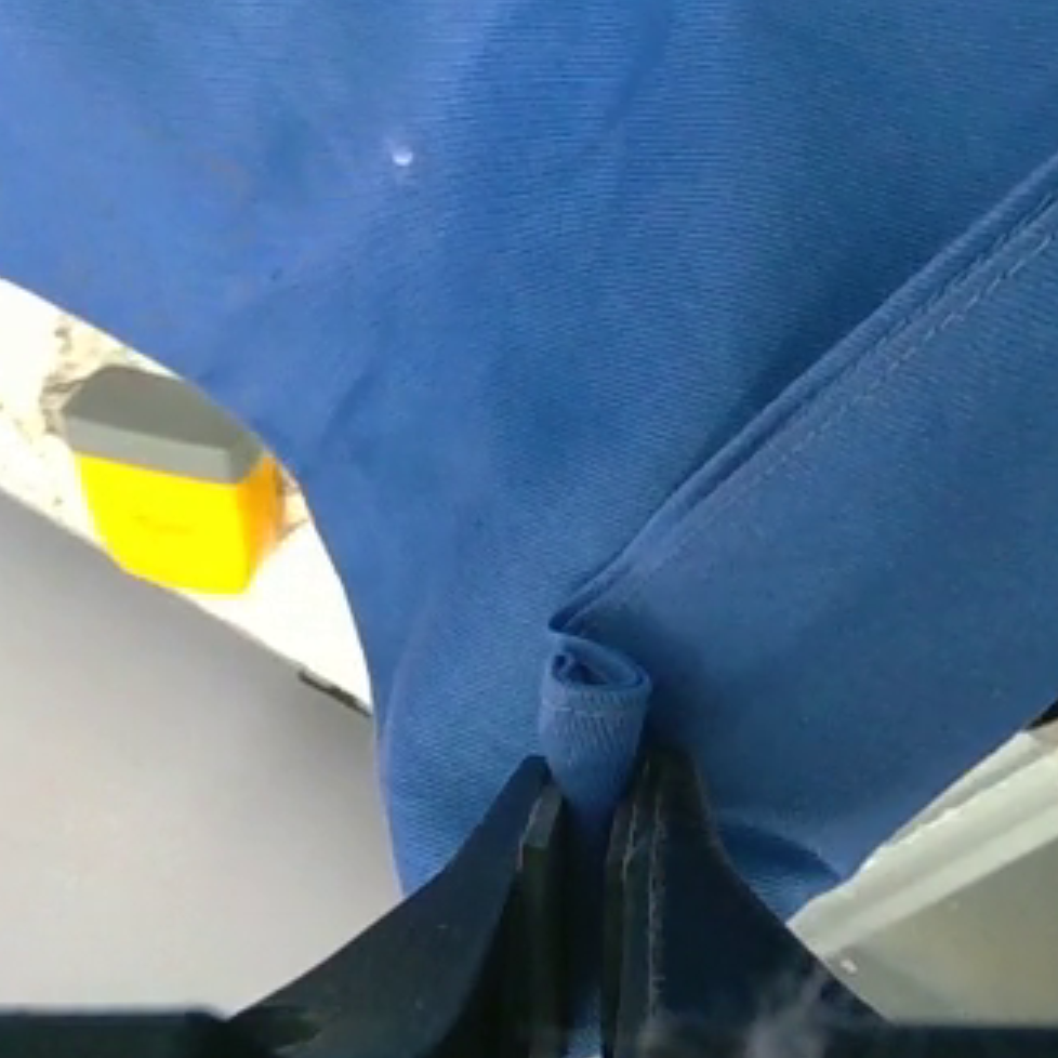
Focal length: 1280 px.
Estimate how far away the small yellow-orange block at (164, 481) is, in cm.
28.9
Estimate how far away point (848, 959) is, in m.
0.401
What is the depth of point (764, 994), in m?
0.080
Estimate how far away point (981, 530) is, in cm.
12.3
